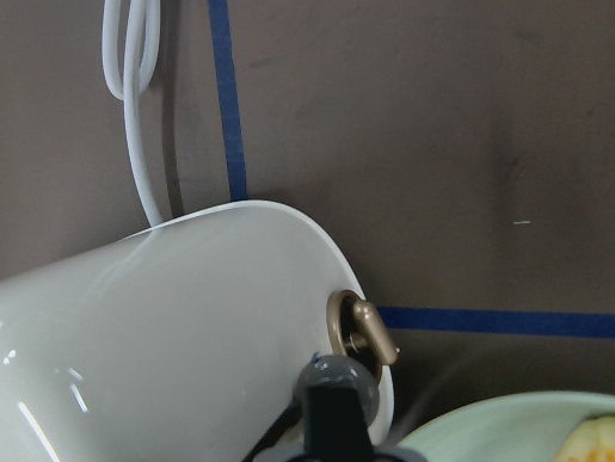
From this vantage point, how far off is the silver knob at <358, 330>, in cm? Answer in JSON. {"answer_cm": 21.8}
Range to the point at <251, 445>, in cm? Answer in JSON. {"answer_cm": 15.1}
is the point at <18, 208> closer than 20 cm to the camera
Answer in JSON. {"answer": false}
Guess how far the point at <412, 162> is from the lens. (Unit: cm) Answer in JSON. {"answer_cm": 23.6}
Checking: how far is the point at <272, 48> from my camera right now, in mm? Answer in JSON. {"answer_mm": 248}
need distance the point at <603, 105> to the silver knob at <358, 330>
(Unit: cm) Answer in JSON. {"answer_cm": 12.3}
